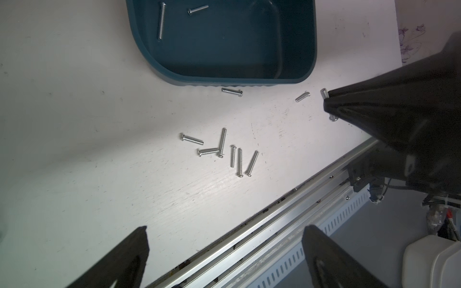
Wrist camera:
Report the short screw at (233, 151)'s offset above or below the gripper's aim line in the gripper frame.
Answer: down: 44 mm
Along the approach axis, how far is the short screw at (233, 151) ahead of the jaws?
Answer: 166 mm
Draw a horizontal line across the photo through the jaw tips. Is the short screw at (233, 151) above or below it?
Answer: above
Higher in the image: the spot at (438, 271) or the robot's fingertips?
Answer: the robot's fingertips
